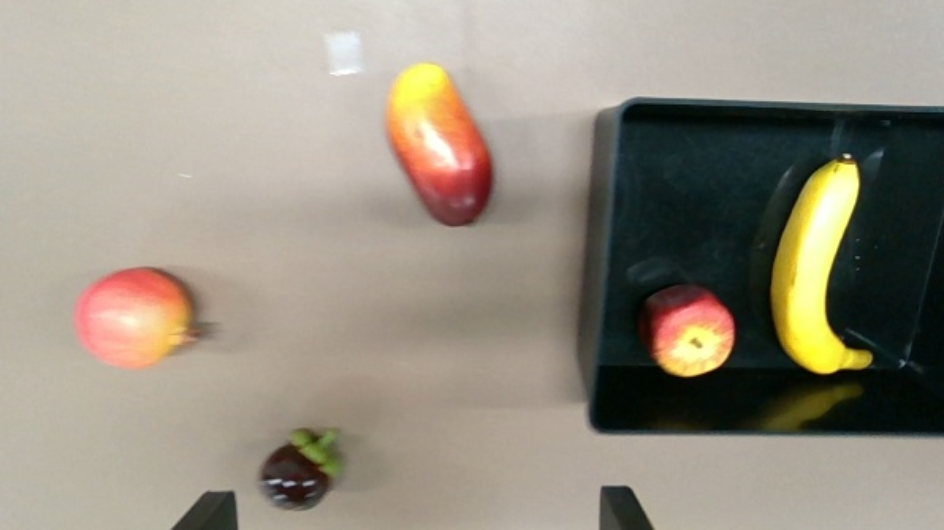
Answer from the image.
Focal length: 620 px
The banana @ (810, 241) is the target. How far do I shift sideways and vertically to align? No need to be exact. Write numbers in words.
Eleven inches right, two inches up.
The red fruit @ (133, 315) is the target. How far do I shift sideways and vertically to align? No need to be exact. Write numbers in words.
Nine inches left, zero inches up.
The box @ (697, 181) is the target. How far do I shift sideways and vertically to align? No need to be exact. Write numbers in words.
Eight inches right, four inches up.
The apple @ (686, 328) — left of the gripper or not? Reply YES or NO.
NO.
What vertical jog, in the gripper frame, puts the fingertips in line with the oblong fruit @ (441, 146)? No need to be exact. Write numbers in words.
Five inches up.
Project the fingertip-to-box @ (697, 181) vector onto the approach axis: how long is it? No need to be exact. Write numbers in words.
Fourteen inches.
